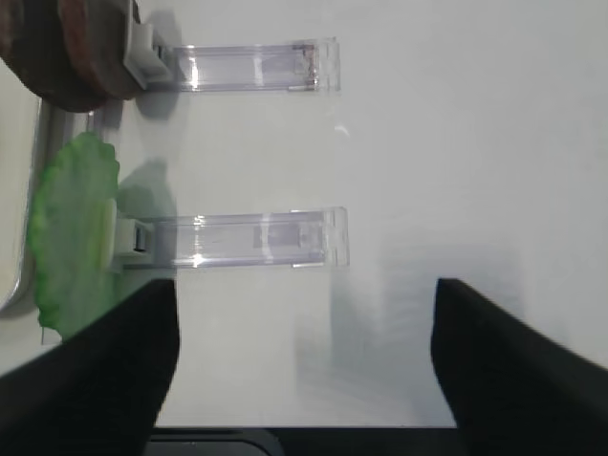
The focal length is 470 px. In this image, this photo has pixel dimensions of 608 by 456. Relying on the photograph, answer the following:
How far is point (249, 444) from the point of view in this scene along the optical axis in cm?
28.3

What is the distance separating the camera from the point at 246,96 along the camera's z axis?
12.99 inches

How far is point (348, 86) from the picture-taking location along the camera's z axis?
1.081 ft

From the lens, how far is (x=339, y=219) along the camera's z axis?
311 millimetres

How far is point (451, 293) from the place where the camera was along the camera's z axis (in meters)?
0.107

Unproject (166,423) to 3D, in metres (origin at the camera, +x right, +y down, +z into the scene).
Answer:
(-0.083, 0.118, 0.288)

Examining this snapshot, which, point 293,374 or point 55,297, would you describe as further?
point 293,374

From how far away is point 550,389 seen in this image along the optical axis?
0.232ft

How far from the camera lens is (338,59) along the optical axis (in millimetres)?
334

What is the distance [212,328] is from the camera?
0.299m

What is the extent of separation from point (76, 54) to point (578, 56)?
32.9cm

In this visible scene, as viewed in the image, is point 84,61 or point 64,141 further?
point 64,141

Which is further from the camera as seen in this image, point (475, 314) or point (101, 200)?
point (101, 200)

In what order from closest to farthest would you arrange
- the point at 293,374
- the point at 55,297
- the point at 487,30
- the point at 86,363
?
the point at 86,363
the point at 55,297
the point at 293,374
the point at 487,30

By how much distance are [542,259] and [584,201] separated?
5.0 cm

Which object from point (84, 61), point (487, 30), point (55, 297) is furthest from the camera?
point (487, 30)

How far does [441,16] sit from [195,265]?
250 millimetres

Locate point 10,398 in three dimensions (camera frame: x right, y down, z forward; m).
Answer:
(-0.042, 0.024, 0.068)

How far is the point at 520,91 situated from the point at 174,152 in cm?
24.5

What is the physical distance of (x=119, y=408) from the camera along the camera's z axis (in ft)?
0.291

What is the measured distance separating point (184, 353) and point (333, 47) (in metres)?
0.234

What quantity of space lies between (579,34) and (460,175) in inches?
5.50

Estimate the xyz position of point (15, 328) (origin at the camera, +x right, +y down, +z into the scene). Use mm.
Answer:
(-183, 64, 302)
